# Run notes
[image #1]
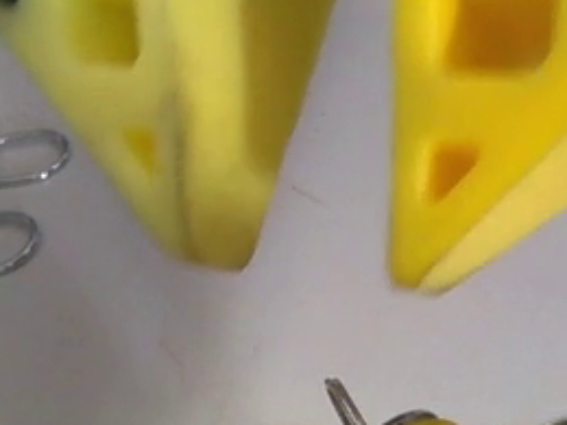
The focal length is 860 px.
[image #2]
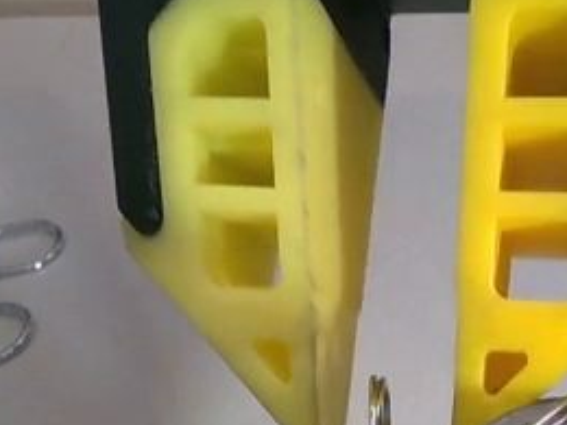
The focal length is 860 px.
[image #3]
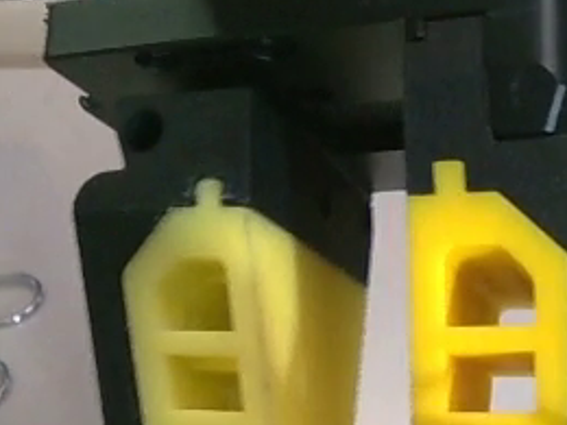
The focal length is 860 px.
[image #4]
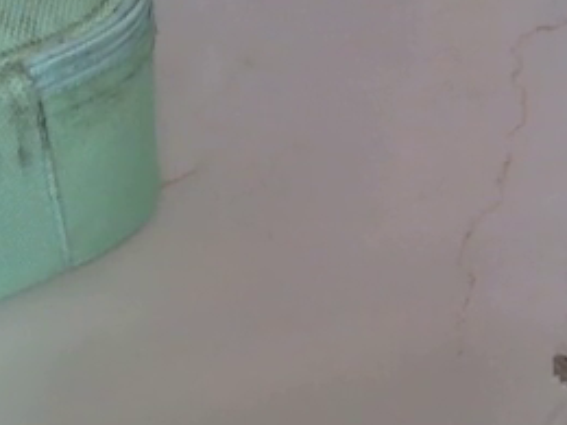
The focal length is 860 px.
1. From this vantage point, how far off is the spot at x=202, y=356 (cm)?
About 27.1 cm.
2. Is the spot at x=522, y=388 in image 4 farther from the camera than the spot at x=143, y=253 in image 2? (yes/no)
Yes.
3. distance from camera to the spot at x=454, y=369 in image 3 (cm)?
About 10.3 cm.
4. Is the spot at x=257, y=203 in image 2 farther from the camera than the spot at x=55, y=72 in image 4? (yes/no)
No.
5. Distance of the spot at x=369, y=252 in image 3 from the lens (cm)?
About 16.2 cm.
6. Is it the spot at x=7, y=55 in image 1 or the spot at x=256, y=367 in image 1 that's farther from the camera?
The spot at x=7, y=55 in image 1.
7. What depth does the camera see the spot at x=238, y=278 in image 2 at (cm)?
About 11.5 cm.
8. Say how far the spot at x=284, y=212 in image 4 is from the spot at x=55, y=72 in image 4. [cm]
About 11.0 cm.
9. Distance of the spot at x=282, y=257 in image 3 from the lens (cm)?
About 11.8 cm.
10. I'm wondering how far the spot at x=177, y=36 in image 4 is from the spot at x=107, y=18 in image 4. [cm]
About 13.5 cm.
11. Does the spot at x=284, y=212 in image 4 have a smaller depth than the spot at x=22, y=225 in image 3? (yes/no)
Yes.
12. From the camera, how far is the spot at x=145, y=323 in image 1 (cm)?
About 36.9 cm.
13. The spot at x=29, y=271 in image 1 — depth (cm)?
About 40.4 cm.
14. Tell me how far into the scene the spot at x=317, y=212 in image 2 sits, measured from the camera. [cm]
About 10.9 cm.
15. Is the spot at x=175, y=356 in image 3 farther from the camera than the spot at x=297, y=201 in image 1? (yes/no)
No.
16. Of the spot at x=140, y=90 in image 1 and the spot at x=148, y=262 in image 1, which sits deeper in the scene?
The spot at x=148, y=262 in image 1.
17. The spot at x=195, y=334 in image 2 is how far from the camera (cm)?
About 40.3 cm.
